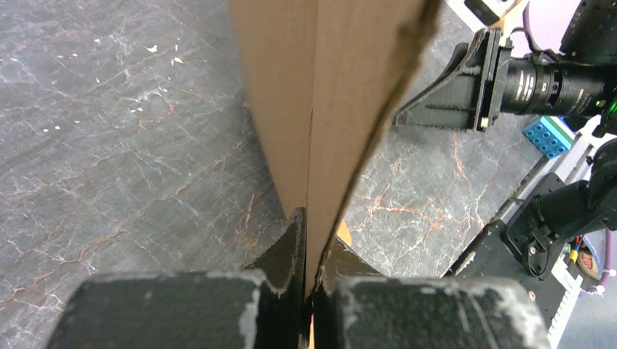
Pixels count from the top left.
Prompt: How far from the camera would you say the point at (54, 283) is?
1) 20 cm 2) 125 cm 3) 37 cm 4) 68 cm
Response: 1) 20 cm

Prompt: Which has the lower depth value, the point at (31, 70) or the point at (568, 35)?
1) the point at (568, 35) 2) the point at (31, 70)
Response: 2) the point at (31, 70)

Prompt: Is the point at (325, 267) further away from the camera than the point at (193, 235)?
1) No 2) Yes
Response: 1) No

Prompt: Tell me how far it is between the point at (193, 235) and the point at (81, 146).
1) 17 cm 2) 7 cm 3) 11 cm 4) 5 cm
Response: 3) 11 cm

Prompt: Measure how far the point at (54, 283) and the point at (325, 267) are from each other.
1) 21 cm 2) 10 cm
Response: 1) 21 cm

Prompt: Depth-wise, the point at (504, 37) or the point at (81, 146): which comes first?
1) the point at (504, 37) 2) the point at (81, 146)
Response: 2) the point at (81, 146)

